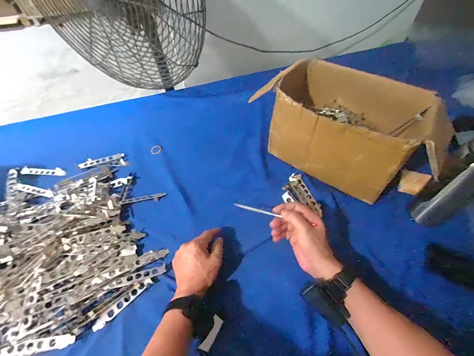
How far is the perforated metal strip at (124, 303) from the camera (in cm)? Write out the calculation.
Edge pixels: (91, 329), (150, 278)
Real size ~ 14.5 cm
Size in the image = sqrt((150 - 91)**2 + (329 - 278)**2) = 78 px
Focal length ~ 240 px
Distance from the camera = focal length * real size / size in the image = 240 * 14.5 / 78 = 44.6 cm
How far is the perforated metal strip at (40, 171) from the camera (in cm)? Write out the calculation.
Edge pixels: (20, 171), (65, 172)
Real size ~ 12.7 cm
Size in the image = sqrt((65 - 20)**2 + (172 - 171)**2) = 45 px
Distance from the camera = focal length * real size / size in the image = 240 * 12.7 / 45 = 67.7 cm
